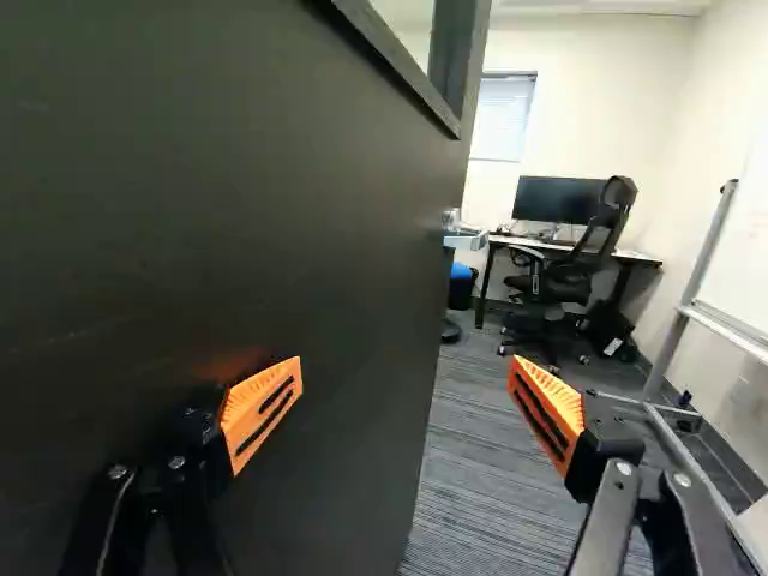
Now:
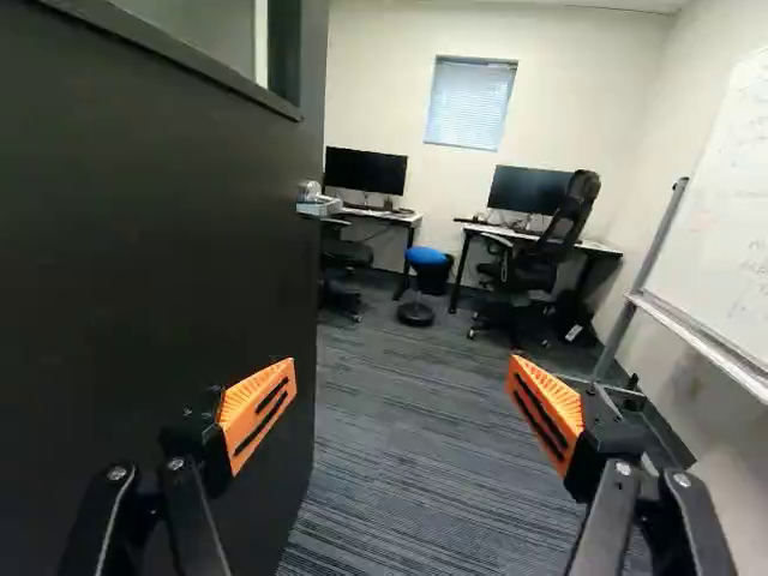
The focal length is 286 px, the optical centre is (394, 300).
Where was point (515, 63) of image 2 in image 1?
[534, 74]
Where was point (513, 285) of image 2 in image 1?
[544, 297]
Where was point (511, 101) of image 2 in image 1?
[532, 112]
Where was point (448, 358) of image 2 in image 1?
[479, 376]
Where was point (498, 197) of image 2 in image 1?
[523, 208]
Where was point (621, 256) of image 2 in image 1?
[660, 264]
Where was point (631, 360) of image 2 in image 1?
[682, 377]
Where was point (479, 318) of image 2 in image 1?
[508, 333]
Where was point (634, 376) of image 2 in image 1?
[686, 393]
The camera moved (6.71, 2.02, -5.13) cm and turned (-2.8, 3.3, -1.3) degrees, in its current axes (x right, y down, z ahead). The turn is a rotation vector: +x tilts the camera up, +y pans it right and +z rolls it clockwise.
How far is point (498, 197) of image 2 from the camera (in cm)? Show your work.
In image 1: (523, 208)
Lens distortion: small
Without the rotation = (523, 208) rotated by (2.8, -3.3, 1.3) degrees = (508, 198)
Parallax in x = 508 - 498 = 10 px
Pixels from centre = 508 - 394 = 114 px
Depth = (focal length * move right - pixels from centre * move ahead) / parallax = (286 * 6.71 - 114 * (-5.13)) / 10 = (1919.06 - (-584.82)) / 10 = 2503.88 / 10 = 250.4 cm
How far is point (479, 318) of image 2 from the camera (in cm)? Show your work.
In image 1: (508, 333)
Lens distortion: small
Without the rotation = (508, 333) rotated by (2.8, -3.3, 1.3) degrees = (488, 321)
Parallax in x = 488 - 479 = 9 px, too small to triangulate
Estimated depth ~ 257.4 cm
